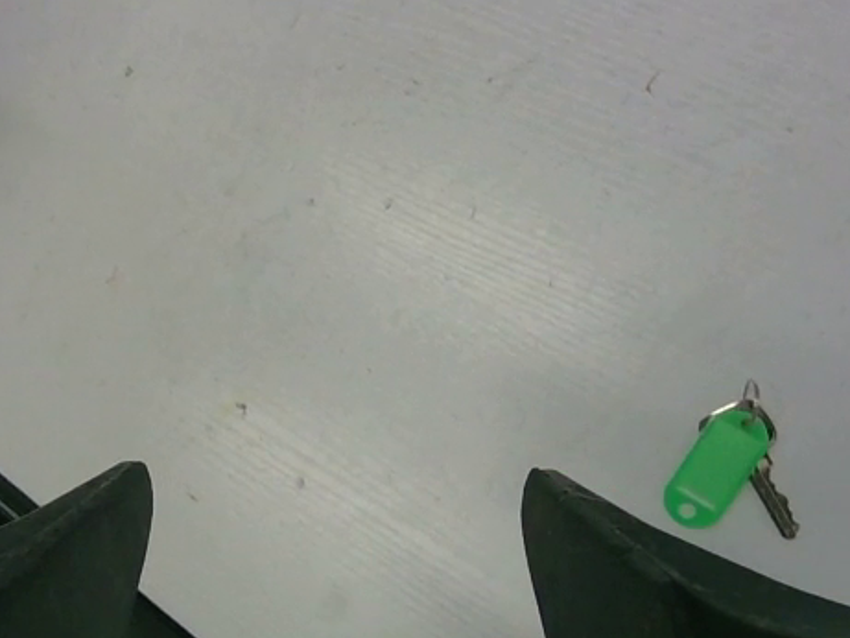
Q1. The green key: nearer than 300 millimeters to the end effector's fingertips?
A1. Yes.

